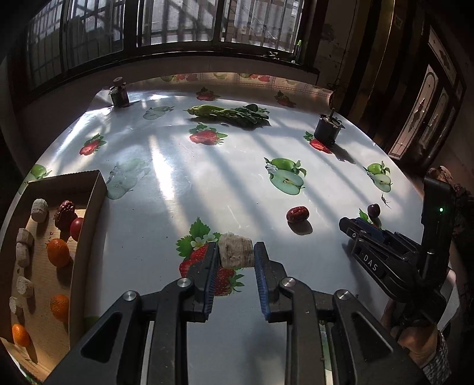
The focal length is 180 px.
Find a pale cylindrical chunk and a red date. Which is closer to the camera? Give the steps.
Pale cylindrical chunk: at (236, 250), depth ≈ 11.7 cm
Red date: at (296, 214), depth ≈ 22.6 cm
Compare the depths: 11.7 < 22.6
Answer: pale cylindrical chunk
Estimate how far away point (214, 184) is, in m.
0.264
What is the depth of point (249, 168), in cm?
29.6
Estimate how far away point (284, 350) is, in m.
0.131
